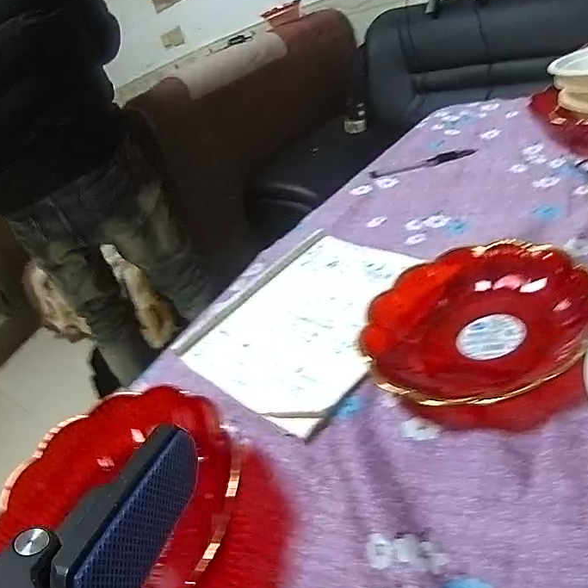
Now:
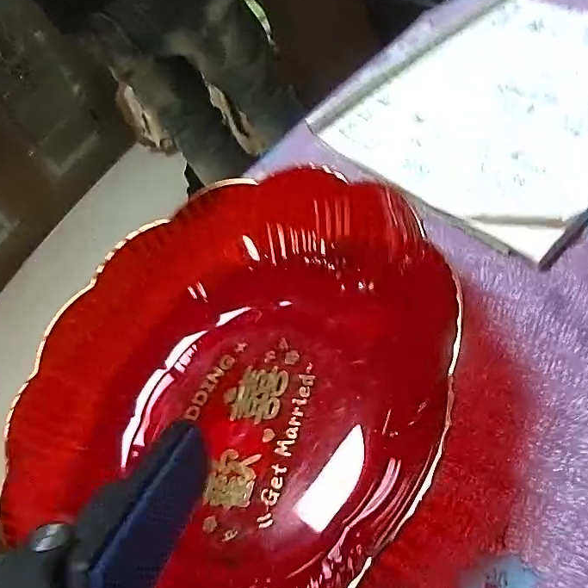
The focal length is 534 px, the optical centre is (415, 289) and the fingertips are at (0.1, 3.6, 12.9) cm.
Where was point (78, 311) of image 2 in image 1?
[31, 472]
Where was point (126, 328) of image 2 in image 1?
[60, 488]
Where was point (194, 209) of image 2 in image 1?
[102, 410]
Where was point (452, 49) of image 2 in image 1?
[271, 288]
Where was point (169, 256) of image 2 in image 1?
[85, 439]
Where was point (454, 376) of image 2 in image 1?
[252, 506]
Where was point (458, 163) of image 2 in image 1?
[263, 377]
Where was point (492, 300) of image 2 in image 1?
[274, 463]
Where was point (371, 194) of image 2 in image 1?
[198, 404]
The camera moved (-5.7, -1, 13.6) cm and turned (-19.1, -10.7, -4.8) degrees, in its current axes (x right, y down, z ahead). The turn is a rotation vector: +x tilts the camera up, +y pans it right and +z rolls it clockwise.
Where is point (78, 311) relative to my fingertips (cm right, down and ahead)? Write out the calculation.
In image 1: (31, 472)
Lens distortion: too large to triangulate
Depth ≈ 20.7 cm
Right of the camera ≈ -15.3 cm
Down from the camera ≈ 1.0 cm
Offset = (right, down, depth) - fingertips = (-15.3, 1.0, 20.7) - (0.1, 3.6, 12.9) = (-15.4, -2.6, 7.8) cm
Would the fingertips close on that exact spot? no
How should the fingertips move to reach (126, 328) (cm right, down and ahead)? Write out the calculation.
In image 1: (60, 488)
Lens distortion: too large to triangulate
Depth ≈ 21.5 cm
Right of the camera ≈ -13.0 cm
Down from the camera ≈ 1.8 cm
Offset = (right, down, depth) - fingertips = (-13.0, 1.8, 21.5) - (0.1, 3.6, 12.9) = (-13.1, -1.8, 8.6) cm
Would the fingertips close on that exact spot? no
